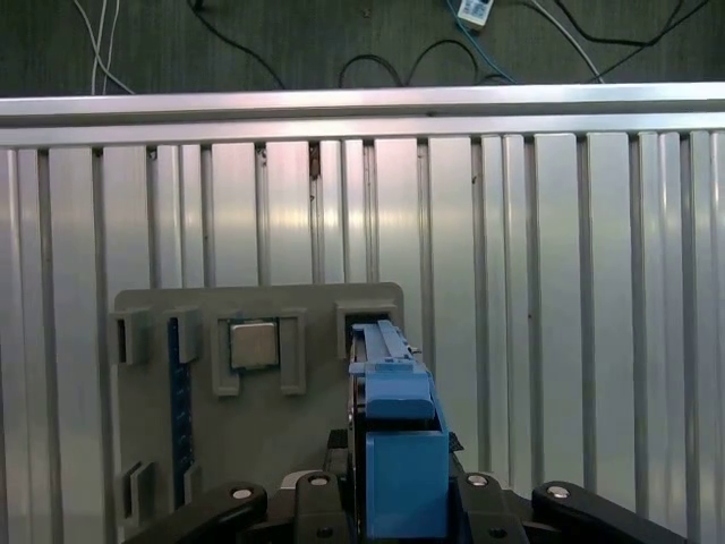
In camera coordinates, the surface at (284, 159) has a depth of 332 mm.
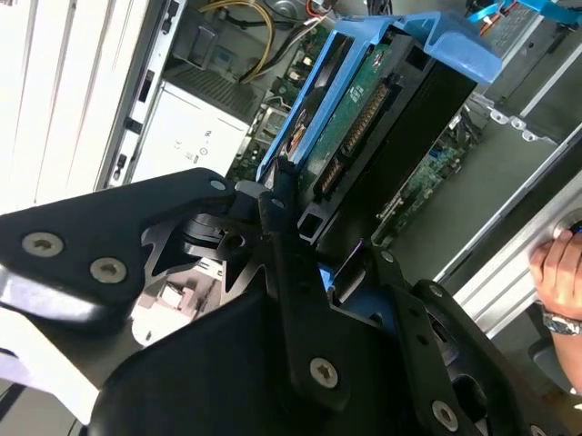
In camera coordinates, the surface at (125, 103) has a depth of 288 mm.
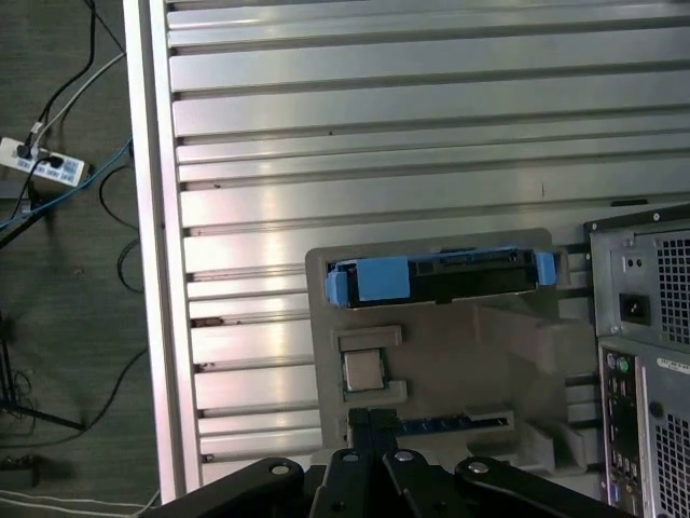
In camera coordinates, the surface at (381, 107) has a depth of 380 mm.
